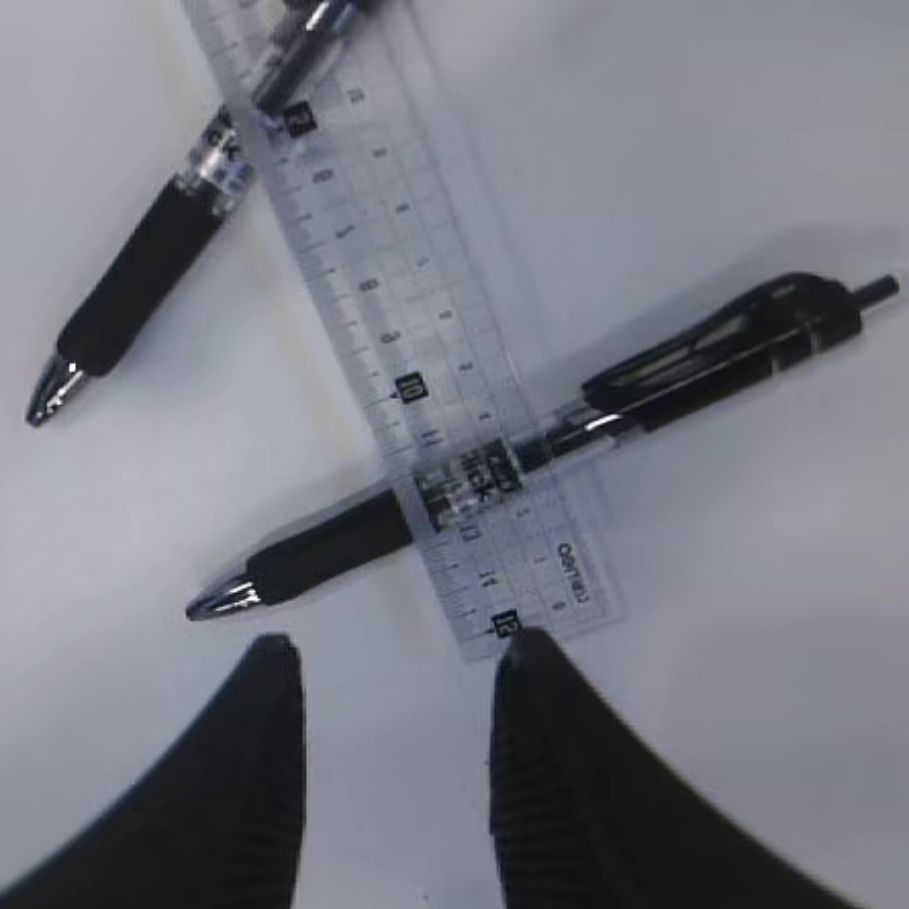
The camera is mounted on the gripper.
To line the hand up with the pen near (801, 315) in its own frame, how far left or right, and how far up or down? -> 7.6 centimetres to the right, 2.0 centimetres up
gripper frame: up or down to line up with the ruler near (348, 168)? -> up
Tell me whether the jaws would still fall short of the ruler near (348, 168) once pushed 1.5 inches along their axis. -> yes
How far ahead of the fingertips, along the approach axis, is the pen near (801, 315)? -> 7.4 centimetres
